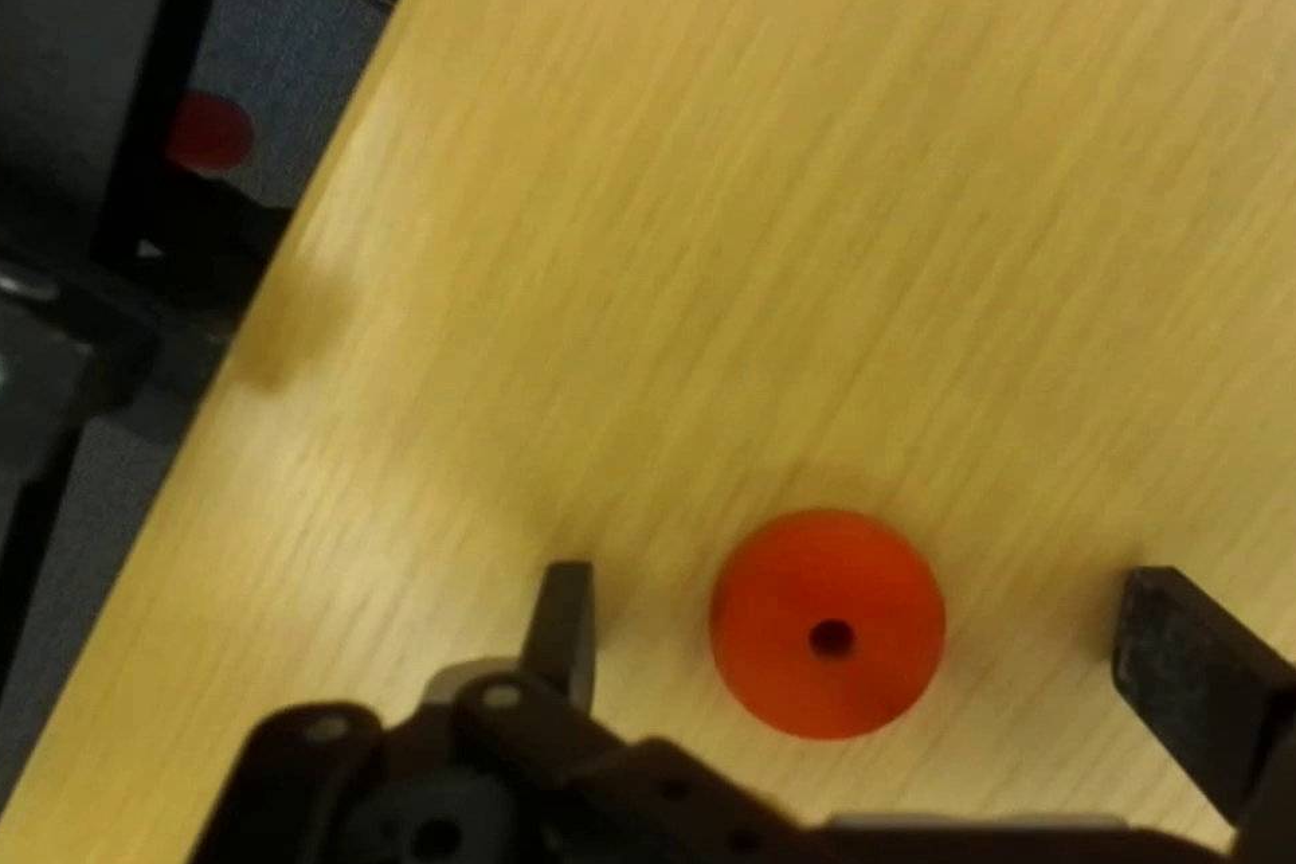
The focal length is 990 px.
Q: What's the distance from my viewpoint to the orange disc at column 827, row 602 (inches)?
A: 6.0 inches
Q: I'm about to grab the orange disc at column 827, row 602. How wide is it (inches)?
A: 1.4 inches
